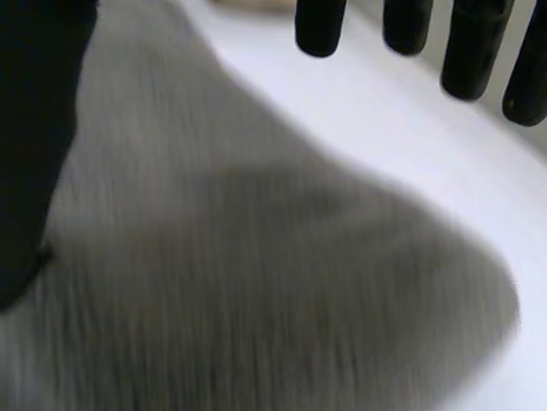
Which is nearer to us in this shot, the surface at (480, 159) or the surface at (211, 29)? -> surface at (211, 29)
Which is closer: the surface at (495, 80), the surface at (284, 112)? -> surface at (284, 112)
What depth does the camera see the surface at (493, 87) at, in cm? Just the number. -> 64.4
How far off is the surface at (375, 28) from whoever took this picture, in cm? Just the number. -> 70.9
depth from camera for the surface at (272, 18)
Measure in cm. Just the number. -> 49.1
